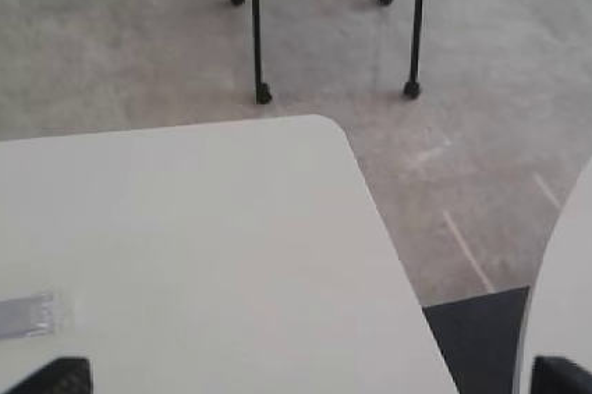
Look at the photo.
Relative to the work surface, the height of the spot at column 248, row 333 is 0.00 meters.
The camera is 0.46 meters above the work surface.
